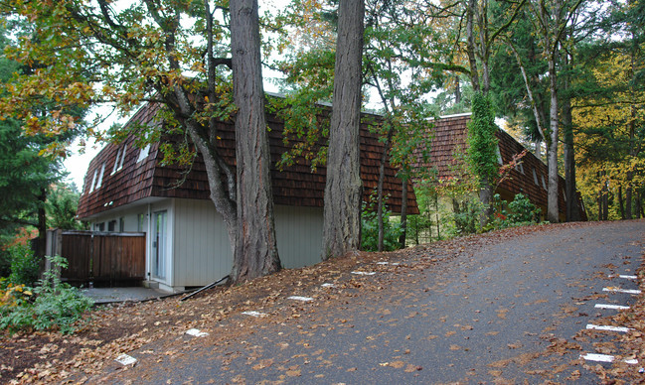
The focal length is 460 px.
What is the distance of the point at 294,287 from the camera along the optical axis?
23.0 ft

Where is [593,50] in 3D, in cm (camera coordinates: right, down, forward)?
(1249, -657, 2111)

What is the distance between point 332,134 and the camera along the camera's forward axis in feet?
29.3

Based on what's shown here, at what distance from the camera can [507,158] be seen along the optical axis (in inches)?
749

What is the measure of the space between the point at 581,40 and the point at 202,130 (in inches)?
763

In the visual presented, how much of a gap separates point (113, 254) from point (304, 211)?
5.70 meters

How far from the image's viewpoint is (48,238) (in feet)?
36.7

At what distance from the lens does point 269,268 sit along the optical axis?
8.36 m

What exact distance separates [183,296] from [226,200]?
227 centimetres

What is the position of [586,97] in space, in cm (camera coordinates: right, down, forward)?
(1206, -433, 2091)

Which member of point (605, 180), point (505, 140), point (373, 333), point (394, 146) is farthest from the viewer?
point (605, 180)

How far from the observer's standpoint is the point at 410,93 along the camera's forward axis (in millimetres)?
10828

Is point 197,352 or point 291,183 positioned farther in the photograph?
point 291,183

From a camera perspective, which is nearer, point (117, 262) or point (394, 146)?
point (394, 146)

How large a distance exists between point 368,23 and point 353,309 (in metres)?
9.98

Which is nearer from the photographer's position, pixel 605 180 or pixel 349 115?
pixel 349 115

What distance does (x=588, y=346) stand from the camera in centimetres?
372

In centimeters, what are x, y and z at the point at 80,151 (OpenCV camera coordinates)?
(-443, -75, 837)

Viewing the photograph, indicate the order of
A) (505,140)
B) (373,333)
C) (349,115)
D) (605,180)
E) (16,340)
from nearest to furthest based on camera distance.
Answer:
(373,333)
(16,340)
(349,115)
(505,140)
(605,180)

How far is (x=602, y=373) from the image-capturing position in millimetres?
3227

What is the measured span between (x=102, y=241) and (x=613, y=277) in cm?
1238

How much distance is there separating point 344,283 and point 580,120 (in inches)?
928

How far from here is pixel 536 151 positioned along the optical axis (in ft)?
113
